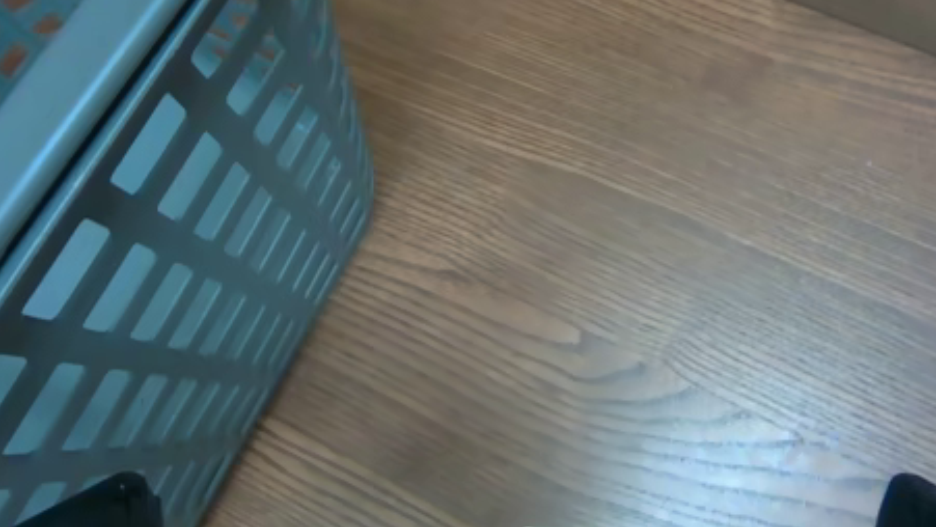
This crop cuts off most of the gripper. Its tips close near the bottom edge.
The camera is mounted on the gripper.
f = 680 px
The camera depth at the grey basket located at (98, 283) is 6.6 inches.
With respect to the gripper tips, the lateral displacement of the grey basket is 4.0 inches to the left.
